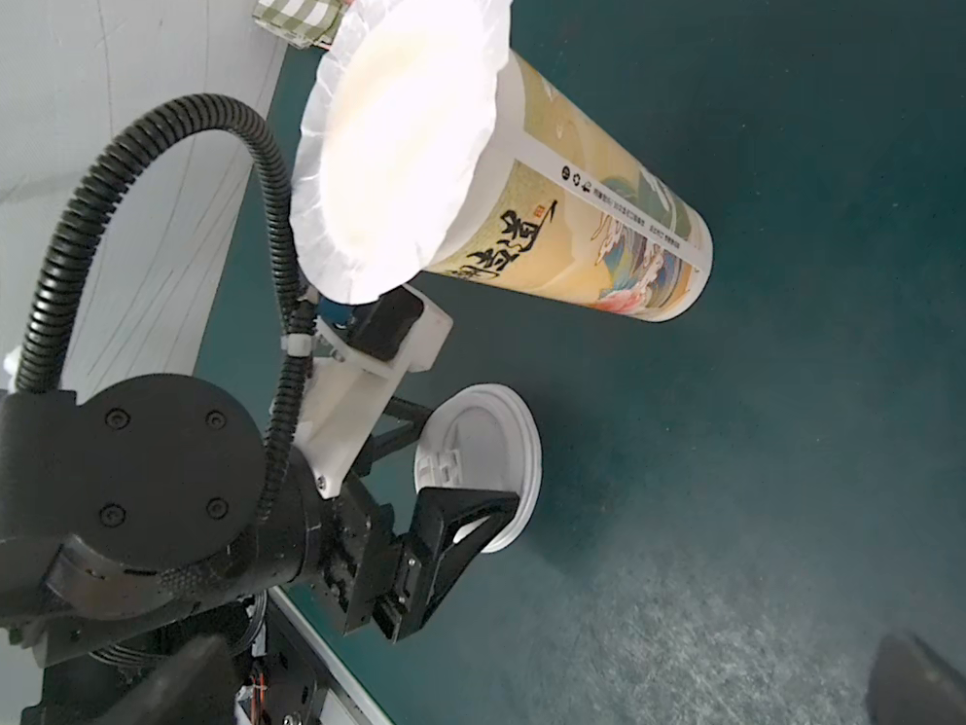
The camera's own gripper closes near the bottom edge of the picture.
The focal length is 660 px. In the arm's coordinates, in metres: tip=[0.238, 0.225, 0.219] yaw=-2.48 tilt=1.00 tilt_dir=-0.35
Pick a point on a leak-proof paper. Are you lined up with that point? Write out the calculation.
Leak-proof paper: pixel (404, 111)
Where the gripper would land, going straight down: (885, 604)
Gap right in the picture ≈ -0.085 m
Gap up in the picture ≈ 0.146 m
Picture right, in the arm's axes = (cos(yaw), sin(yaw)) = (cos(-2.48), sin(-2.48)) = (-0.789, -0.614)
Picture up, in the arm's axes = (-sin(yaw), cos(yaw)) = (0.614, -0.789)
Move = gap right * picture right + gap up * picture up = -0.085 * (-0.789, -0.614) + 0.146 * (0.614, -0.789) = (0.157, -0.063) m
New position = tip + move = (0.238, 0.225) + (0.157, -0.063) = (0.395, 0.162) m
Distance to move = sqrt(0.157^2 + (-0.063)^2) = 0.169 m
Lined up (within 0.02 m)? 0.169 >= 0.02, so no
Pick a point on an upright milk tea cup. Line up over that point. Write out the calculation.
Upright milk tea cup: pixel (595, 230)
Where the gripper would land, going straight down: (885, 604)
Gap right in the picture ≈ -0.057 m
Gap up in the picture ≈ 0.123 m
Picture right, in the arm's axes = (cos(yaw), sin(yaw)) = (cos(-2.48), sin(-2.48)) = (-0.789, -0.614)
Picture up, in the arm's axes = (-sin(yaw), cos(yaw)) = (0.614, -0.789)
Move = gap right * picture right + gap up * picture up = -0.057 * (-0.789, -0.614) + 0.123 * (0.614, -0.789) = (0.120, -0.062) m
New position = tip + move = (0.238, 0.225) + (0.120, -0.062) = (0.358, 0.163) m
Distance to move = sqrt(0.120^2 + (-0.062)^2) = 0.135 m
Already lined up (within 0.02 m)? 0.135 >= 0.02, so no
